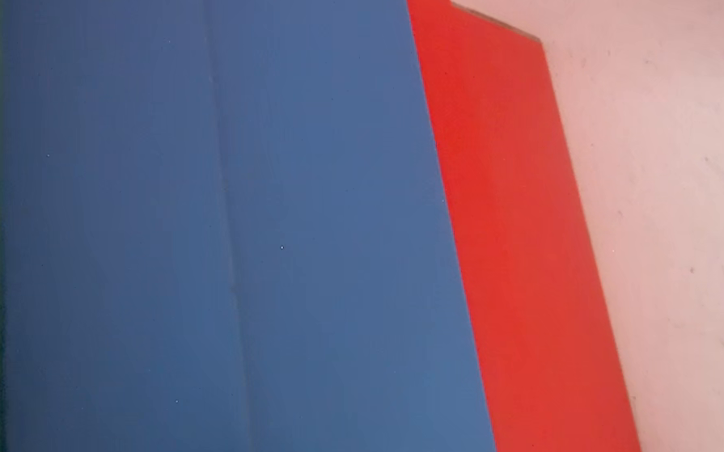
Checking: how far is the spot at pixel (602,158) from my camera right now, in centimetres? Answer: 25.2 cm from the camera.
Please determine how far apart the spot at pixel (623,48) and the spot at pixel (282,337) are. Measure in centimetres. Answer: 21.5 cm or so.
Any idea how far the spot at pixel (289,319) is from the spot at pixel (506,348), in centimetres? Answer: Just about 10.5 cm.
Depth to the spot at pixel (289,319), please. Measure in centimetres. Answer: Its depth is about 10.8 cm.
How far off is the spot at pixel (623,48) from whoever took this picture, in centimetres? Answer: It's 24.7 cm away.
